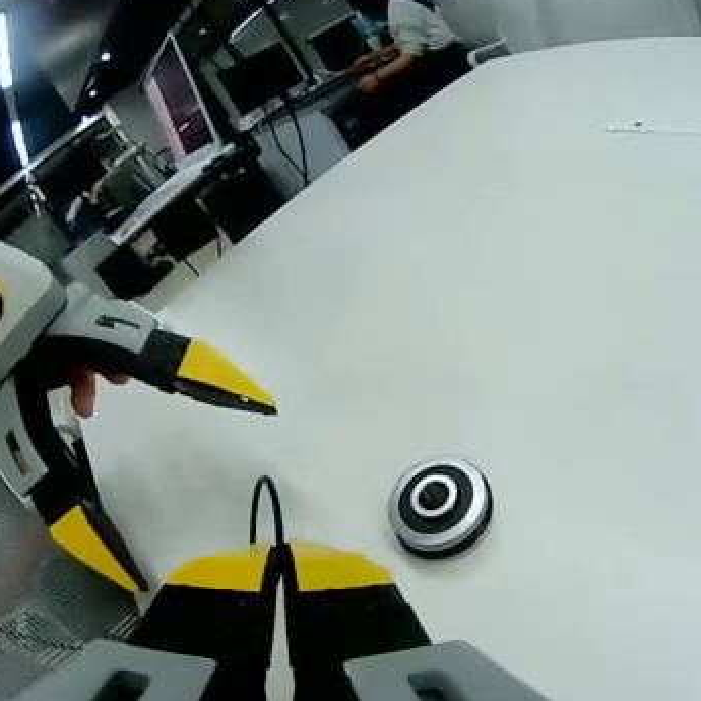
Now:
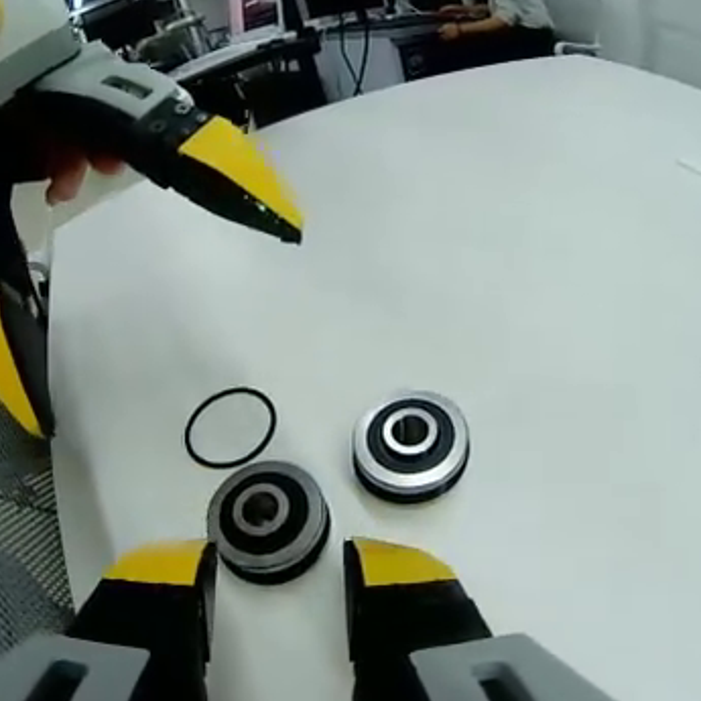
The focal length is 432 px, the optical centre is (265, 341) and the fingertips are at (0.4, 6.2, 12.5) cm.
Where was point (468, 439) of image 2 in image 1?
[487, 488]
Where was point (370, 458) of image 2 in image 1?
[406, 527]
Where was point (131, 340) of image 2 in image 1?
[171, 478]
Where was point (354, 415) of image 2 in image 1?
[385, 494]
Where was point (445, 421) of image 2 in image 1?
[463, 478]
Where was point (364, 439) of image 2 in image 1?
[398, 512]
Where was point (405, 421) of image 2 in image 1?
[428, 488]
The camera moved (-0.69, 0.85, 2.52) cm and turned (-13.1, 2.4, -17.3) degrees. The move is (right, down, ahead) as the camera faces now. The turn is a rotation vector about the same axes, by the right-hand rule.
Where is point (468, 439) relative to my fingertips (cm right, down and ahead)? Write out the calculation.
In image 1: (487, 488)
Lens distortion: large, but it has little effect on this depth
Corrected for the turn = (487, 488) rotated by (13.1, -2.4, 17.3) degrees = (417, 435)
Shift in x = 417 - 468 = -51 px
Pixels from centre = 417 - 265 = 152 px
Depth = (focal length × move right - pixels from centre × move ahead) / shift = (432 × (-0.69) - 152 × 2.52) / (-51) = (-298.08 - 383.04) / (-51) = -681.12 / (-51) = 13.4 cm
Right of the camera ≈ 7.0 cm
Down from the camera ≈ 3.4 cm
Offset = (right, down, depth) - fingertips = (7.0, 3.4, 13.4) - (0.4, 6.2, 12.5) = (6.6, -2.8, 0.9) cm
Between the fingers? no
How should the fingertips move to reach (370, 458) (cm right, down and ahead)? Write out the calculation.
In image 1: (406, 527)
Lens distortion: too large to triangulate
Depth ≈ 14.1 cm
Right of the camera ≈ 3.6 cm
Down from the camera ≈ 4.0 cm
Offset = (right, down, depth) - fingertips = (3.6, 4.0, 14.1) - (0.4, 6.2, 12.5) = (3.2, -2.2, 1.6) cm
Between the fingers? no
